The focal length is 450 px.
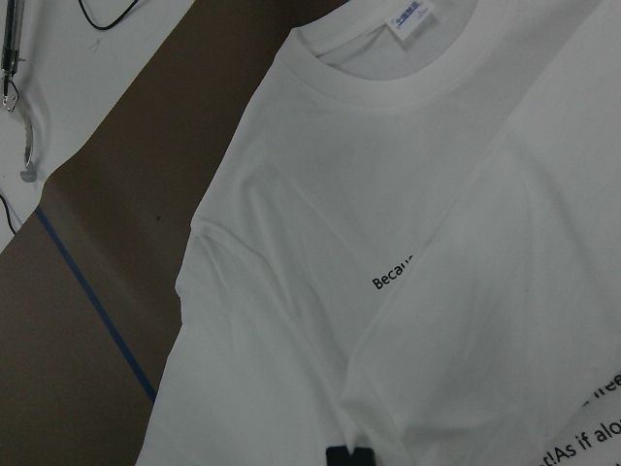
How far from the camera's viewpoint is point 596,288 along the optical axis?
0.25 m

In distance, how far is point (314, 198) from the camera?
14.14 inches

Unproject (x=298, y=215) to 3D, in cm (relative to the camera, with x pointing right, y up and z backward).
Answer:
(-1.1, 1.3, -36.6)

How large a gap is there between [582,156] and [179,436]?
1.325 feet

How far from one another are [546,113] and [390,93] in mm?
114

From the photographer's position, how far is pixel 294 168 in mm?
365

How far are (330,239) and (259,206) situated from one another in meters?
0.07

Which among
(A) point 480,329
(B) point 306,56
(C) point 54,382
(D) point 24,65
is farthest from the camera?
(D) point 24,65

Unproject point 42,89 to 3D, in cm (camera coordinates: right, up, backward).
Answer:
(-37.3, 19.6, -61.9)

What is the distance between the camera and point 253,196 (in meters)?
0.38

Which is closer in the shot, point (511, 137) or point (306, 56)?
point (511, 137)

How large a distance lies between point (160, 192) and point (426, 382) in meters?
0.30

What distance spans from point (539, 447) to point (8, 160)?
726mm

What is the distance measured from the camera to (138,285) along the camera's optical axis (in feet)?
1.43

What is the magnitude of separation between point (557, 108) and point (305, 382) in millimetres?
269

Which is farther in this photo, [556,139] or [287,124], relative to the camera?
[287,124]

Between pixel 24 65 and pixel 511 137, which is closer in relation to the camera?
pixel 511 137

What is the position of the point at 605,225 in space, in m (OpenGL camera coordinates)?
(0.163, 0.003, -0.248)

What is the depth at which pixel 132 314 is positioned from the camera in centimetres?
44.1

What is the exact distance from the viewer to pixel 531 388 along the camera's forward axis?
0.26 meters

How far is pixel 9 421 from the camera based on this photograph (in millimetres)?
525

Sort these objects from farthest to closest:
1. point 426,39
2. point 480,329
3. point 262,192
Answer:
1. point 262,192
2. point 426,39
3. point 480,329

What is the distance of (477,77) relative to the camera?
1.008 ft
